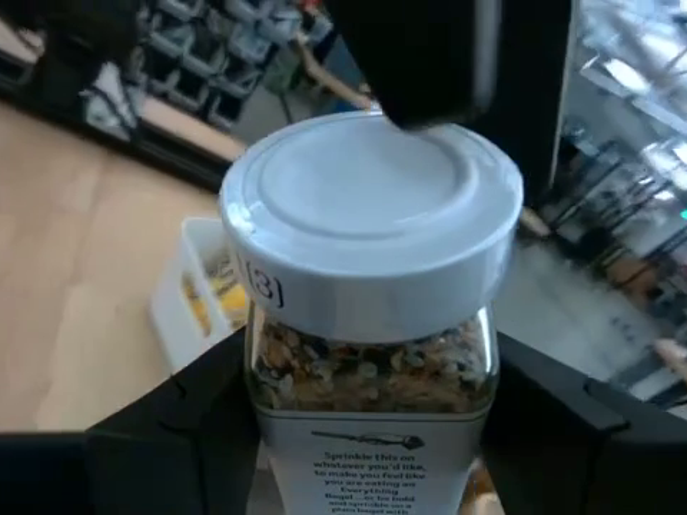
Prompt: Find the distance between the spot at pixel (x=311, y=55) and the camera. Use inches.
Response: 84.4 in.

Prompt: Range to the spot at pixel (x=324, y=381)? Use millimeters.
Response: 74 mm.

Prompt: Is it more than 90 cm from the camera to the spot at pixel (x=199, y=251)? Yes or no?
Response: No.

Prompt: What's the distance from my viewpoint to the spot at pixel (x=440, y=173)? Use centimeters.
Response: 7.3 cm.

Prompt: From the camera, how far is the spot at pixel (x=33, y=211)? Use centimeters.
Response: 36.7 cm.

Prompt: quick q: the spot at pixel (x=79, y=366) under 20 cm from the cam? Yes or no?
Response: No.

